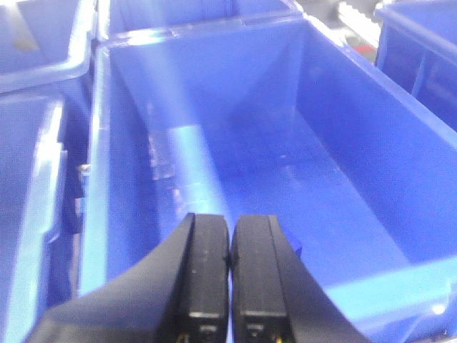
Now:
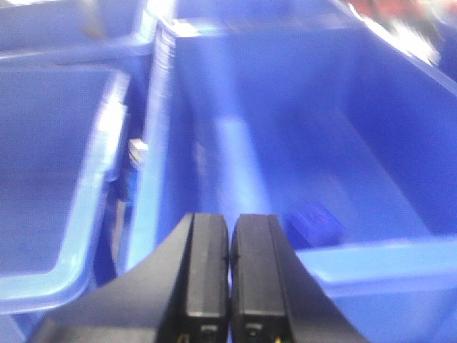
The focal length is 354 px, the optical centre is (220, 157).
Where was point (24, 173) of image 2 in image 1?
out of view
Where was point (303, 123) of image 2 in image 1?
[258, 123]
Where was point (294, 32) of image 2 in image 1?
[239, 32]
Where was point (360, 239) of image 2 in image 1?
[320, 245]
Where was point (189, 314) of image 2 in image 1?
moved
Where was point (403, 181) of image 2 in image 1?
[357, 178]
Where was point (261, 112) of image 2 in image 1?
[215, 115]
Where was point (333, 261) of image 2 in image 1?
hidden
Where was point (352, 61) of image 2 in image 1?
[300, 56]
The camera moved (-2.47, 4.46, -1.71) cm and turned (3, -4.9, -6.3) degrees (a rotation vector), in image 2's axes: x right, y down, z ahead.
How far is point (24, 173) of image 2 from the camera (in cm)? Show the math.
In image 1: out of view, so can't triangulate
Depth by eye ~ 54.7 cm
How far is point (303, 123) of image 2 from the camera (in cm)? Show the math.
In image 1: (258, 123)
Lens distortion: small
With the camera's turn undone = (258, 123) rotated by (-3, 4.9, 6.3) degrees = (291, 147)
Parallax in y = 147 - 123 = 24 px
Pixels from centre = 147 - 157 = -10 px
Depth = (focal length * move down - pixels from centre * move ahead) / parallax = (354 * 4.46 - (-10) * (-1.71)) / 24 = (1578.84 - 17.1) / 24 = 1561.74 / 24 = 65.1 cm
